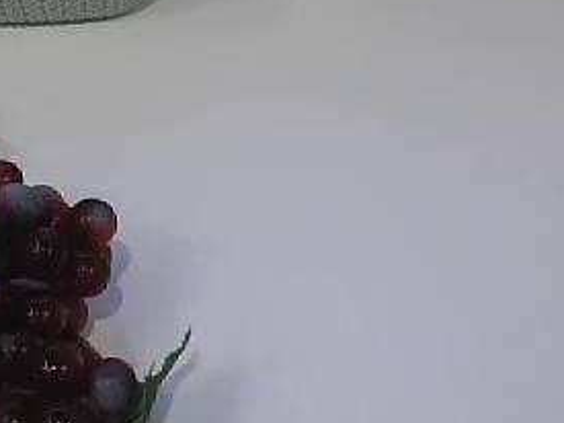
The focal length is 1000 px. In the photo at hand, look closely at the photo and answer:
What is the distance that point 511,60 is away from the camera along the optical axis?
1.661 feet

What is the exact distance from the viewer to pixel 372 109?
48.2 centimetres

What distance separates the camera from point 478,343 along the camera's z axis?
400 mm

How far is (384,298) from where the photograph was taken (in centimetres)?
41.2

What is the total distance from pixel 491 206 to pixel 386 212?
0.150ft

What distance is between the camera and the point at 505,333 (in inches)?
15.89

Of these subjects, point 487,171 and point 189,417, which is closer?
point 189,417

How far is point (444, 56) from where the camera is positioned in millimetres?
507

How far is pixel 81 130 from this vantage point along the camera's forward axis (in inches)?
18.41

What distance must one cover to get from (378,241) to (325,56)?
0.385 feet

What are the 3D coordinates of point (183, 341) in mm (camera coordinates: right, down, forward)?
(-39, 52, 394)

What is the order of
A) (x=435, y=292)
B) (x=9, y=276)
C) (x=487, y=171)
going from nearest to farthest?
1. (x=9, y=276)
2. (x=435, y=292)
3. (x=487, y=171)

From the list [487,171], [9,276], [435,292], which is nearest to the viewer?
[9,276]

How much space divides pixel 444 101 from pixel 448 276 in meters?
0.103

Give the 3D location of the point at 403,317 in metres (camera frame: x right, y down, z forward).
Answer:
(0.048, 0.043, 0.407)

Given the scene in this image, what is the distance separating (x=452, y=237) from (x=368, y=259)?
3.9 centimetres

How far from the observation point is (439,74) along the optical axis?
498 millimetres

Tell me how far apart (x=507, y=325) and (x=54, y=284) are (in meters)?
0.180

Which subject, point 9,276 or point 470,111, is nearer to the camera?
point 9,276

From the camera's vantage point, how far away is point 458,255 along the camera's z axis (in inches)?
16.85

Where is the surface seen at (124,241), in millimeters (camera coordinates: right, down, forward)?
(-67, 13, 426)

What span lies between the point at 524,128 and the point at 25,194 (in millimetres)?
240
